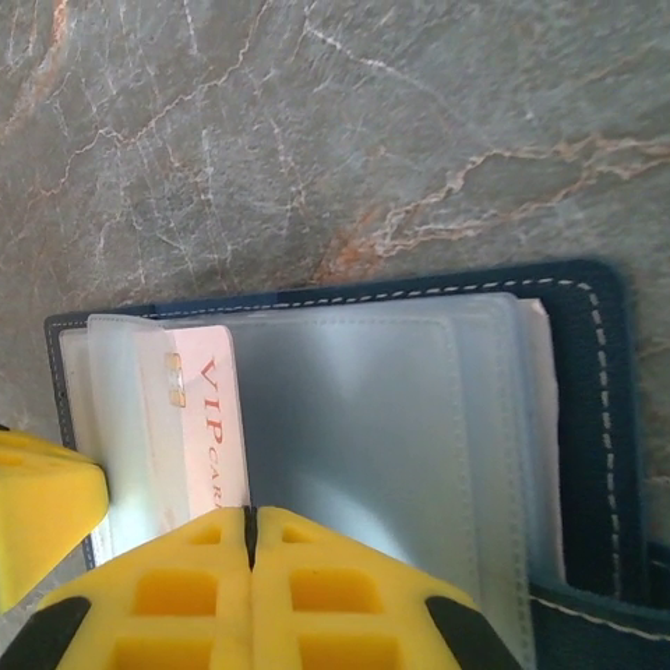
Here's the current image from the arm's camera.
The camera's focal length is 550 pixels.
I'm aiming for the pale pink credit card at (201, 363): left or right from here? Left.
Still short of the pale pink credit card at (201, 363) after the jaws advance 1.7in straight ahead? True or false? False.
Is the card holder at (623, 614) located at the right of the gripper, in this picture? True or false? True.
